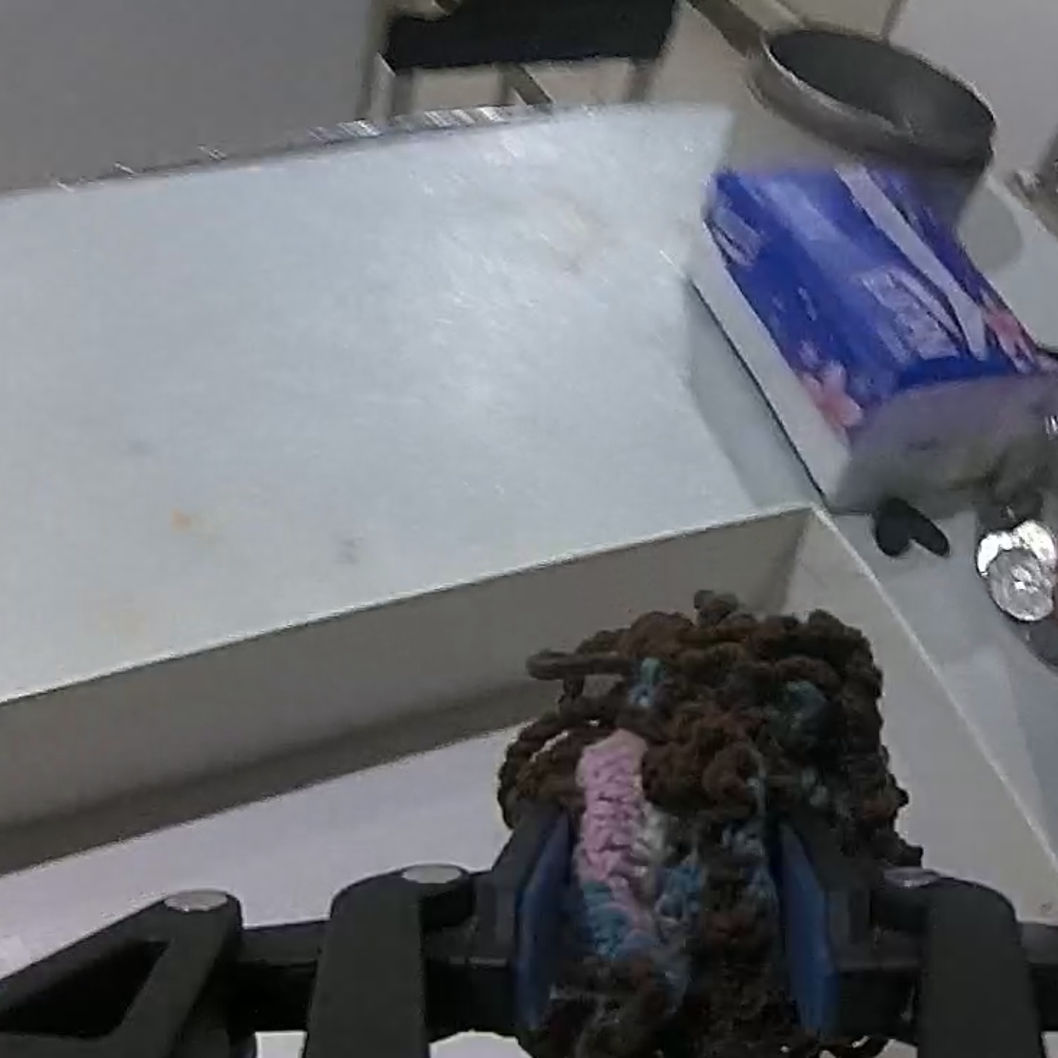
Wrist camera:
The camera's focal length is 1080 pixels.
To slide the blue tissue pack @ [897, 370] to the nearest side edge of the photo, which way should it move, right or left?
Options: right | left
right
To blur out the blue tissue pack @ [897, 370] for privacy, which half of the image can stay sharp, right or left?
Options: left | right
left
